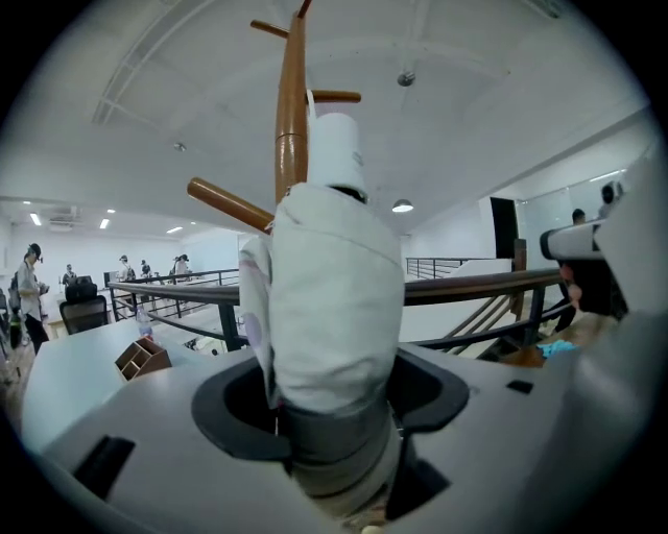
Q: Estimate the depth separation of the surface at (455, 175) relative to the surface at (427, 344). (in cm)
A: approximately 217 cm
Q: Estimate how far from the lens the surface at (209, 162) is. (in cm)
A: approximately 259 cm
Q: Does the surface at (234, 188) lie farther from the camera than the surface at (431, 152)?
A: yes
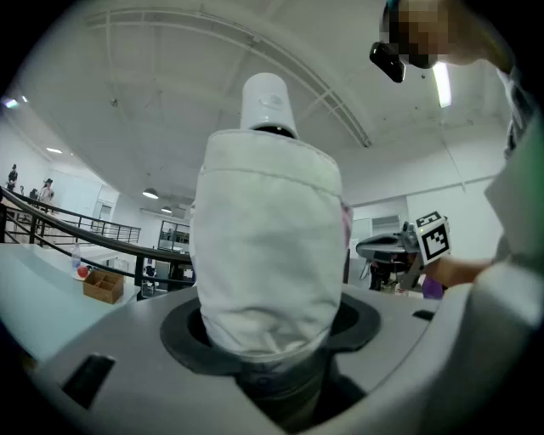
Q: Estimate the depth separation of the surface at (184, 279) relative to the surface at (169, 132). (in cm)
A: approximately 420 cm
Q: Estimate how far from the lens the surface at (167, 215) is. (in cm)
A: approximately 572 cm
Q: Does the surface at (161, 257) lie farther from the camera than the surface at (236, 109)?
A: no
